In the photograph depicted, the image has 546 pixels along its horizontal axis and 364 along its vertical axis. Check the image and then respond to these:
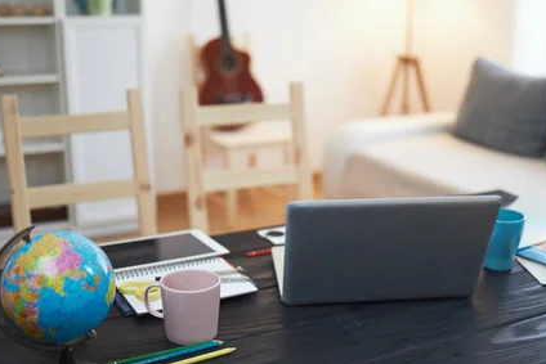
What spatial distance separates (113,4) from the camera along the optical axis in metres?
3.44

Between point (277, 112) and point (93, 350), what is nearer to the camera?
point (93, 350)

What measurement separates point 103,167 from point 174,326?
7.95 ft

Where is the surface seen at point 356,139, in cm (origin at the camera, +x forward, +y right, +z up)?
(328, 37, 19)

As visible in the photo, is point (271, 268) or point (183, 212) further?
point (183, 212)

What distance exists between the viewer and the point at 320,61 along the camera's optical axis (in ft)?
13.8

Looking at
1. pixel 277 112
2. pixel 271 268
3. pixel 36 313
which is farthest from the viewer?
pixel 277 112

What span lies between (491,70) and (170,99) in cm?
162

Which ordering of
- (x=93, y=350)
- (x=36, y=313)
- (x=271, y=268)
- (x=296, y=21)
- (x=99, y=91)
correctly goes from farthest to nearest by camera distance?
1. (x=296, y=21)
2. (x=99, y=91)
3. (x=271, y=268)
4. (x=93, y=350)
5. (x=36, y=313)

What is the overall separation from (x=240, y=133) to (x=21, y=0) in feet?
3.77

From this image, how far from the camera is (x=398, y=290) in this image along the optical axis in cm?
120

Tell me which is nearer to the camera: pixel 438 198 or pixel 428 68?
pixel 438 198

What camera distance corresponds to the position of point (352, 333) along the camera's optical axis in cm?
111

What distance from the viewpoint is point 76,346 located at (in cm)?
107

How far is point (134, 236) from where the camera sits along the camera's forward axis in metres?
3.47

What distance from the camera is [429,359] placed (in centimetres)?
103

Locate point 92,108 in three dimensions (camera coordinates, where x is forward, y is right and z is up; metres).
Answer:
(3.29, -0.79, 0.32)

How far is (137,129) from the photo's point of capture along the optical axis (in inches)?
68.7

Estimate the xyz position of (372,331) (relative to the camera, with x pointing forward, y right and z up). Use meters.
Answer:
(1.12, 0.15, -0.23)

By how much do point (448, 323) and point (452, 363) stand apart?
0.12m

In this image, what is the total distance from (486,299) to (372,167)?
191 cm

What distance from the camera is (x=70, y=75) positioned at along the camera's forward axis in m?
3.20

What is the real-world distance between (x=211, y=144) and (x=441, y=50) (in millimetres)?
1508
